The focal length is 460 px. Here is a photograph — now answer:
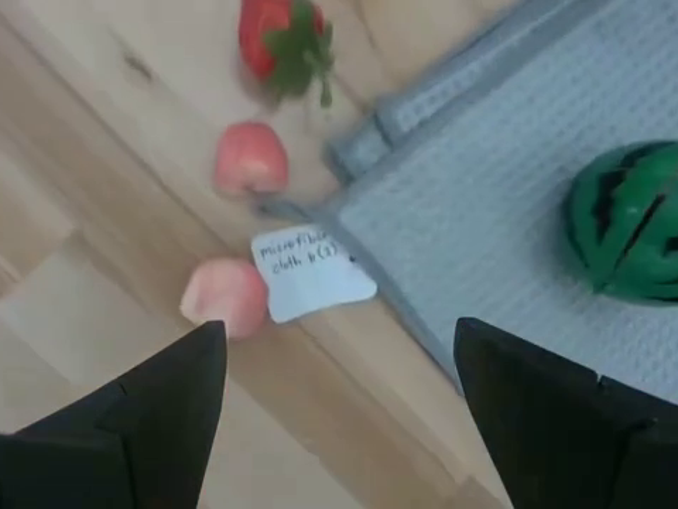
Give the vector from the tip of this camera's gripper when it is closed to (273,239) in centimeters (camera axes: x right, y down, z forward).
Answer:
(-2.7, -2.5, 7.2)

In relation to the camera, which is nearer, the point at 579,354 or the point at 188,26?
the point at 188,26

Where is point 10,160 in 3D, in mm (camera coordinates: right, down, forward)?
(-122, -35, 158)

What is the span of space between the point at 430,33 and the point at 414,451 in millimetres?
182

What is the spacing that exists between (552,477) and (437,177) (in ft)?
0.443

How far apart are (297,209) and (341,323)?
0.051 metres

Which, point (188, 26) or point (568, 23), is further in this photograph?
point (568, 23)

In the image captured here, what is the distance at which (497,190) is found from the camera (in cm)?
20.0

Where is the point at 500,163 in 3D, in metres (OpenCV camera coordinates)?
(0.067, -0.038, 0.199)

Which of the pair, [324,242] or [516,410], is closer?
[516,410]

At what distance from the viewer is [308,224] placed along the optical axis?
183mm

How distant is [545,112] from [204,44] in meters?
0.145

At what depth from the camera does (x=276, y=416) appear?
0.189 m

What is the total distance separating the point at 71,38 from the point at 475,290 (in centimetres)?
18.8

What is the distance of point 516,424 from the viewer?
84mm

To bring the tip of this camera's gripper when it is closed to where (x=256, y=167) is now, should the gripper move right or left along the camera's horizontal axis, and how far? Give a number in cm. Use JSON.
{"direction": "left", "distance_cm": 3.3}

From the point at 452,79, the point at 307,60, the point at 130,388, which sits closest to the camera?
the point at 130,388

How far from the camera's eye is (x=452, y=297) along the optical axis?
0.197 m

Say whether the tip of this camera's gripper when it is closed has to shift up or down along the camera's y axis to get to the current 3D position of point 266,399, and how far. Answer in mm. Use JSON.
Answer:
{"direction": "down", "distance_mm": 41}

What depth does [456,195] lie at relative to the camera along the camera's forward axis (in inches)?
7.67

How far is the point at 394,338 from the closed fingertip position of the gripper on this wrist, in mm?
96

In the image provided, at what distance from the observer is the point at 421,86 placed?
0.191 meters

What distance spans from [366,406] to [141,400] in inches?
5.80

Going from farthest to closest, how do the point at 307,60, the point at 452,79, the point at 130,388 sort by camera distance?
the point at 452,79 → the point at 307,60 → the point at 130,388

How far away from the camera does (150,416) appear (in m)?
0.062

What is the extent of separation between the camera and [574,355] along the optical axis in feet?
0.698

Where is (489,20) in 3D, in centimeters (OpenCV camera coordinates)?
(6.4, -10.1, 20.3)
